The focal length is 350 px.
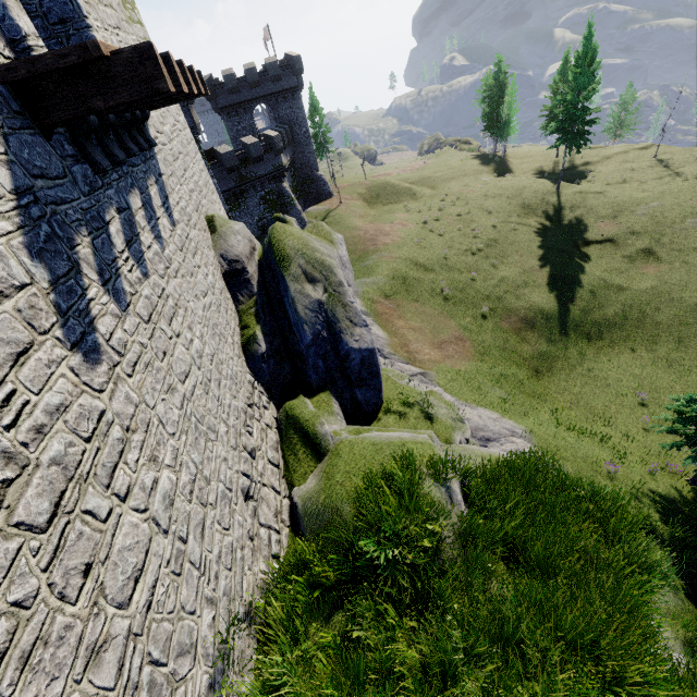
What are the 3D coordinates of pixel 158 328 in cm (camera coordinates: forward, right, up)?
(607, -331, 35)

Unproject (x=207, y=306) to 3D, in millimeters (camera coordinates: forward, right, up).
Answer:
(9203, -3724, 1107)

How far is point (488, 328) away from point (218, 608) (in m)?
26.5

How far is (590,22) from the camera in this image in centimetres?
3200

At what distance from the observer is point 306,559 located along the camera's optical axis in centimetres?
673

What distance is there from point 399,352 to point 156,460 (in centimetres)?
1915

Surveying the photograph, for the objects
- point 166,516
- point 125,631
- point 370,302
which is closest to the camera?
point 125,631

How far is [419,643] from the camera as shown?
5062mm

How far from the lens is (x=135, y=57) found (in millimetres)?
4371

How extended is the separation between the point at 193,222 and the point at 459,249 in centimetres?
2929

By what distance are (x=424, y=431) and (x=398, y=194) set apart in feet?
141

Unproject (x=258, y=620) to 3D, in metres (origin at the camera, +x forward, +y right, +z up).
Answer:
(6.20, -1.60, -4.83)

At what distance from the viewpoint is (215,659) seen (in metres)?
4.52

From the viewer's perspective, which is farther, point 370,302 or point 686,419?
point 370,302

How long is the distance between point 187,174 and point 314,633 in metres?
13.1

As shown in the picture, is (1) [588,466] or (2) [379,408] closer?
(2) [379,408]

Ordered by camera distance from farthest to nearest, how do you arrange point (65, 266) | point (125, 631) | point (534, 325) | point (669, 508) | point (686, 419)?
point (534, 325) → point (669, 508) → point (686, 419) → point (65, 266) → point (125, 631)

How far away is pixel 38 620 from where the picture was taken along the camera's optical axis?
2.64m

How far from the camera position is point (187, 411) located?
6.16 meters

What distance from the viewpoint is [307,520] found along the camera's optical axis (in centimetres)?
778

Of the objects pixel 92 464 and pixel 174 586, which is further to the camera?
pixel 174 586

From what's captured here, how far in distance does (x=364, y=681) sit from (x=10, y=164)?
7681 millimetres

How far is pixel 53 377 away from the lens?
3.51 meters
